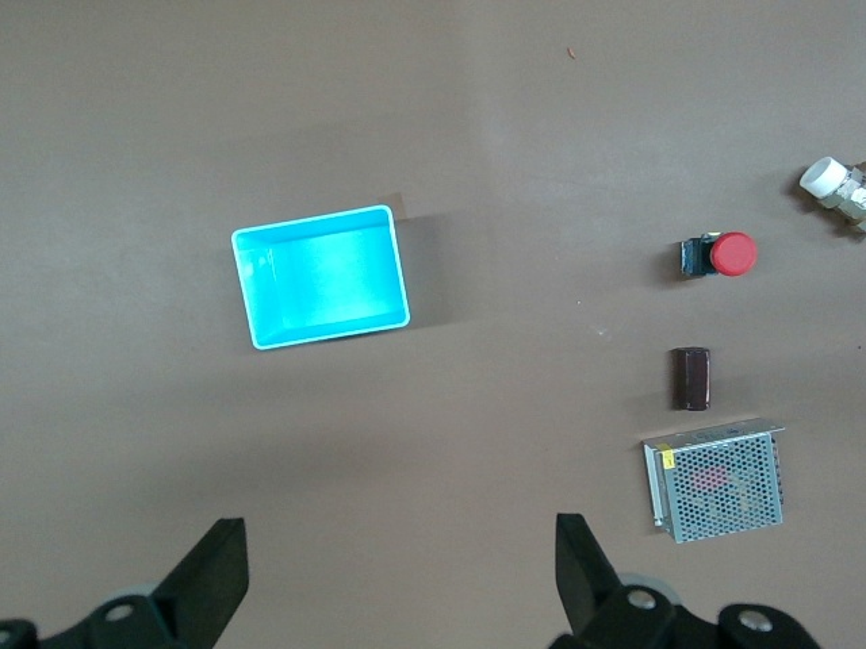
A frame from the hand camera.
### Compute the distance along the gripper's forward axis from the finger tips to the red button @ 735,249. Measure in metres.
0.302 m

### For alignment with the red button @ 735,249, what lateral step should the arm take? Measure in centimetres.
right by 27.1 cm

